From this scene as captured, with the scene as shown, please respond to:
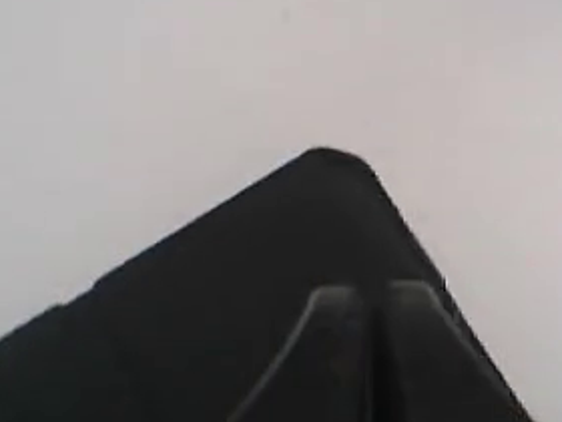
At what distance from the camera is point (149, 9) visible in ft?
1.44

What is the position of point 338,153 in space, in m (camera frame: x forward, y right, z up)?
(0.343, 0.020, 0.020)

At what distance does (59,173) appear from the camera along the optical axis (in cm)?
41.9

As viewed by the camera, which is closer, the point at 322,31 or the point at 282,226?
the point at 282,226

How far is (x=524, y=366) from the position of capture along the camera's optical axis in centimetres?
35.8

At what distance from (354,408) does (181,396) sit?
236 mm

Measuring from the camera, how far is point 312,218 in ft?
1.09

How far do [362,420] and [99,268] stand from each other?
320 millimetres

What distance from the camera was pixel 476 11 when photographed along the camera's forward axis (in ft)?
1.35

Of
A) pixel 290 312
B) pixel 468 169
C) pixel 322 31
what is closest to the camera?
pixel 290 312

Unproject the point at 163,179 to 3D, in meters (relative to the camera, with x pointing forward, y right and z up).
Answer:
(0.409, -0.048, 0.013)

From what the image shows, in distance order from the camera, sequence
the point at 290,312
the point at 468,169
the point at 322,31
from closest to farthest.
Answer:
1. the point at 290,312
2. the point at 468,169
3. the point at 322,31

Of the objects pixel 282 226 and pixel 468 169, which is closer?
pixel 282 226

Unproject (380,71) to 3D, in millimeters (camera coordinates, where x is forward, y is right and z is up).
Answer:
(409, 42, 58)

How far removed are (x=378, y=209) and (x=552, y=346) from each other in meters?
0.09

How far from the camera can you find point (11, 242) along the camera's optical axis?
411 millimetres

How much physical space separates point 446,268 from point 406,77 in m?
0.08

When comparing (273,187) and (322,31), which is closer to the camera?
(273,187)

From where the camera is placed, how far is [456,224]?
0.38 metres

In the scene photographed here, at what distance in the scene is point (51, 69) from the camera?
0.44m

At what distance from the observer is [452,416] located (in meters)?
0.09

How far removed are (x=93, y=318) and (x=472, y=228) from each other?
0.475 feet

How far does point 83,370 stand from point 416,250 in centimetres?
11.4
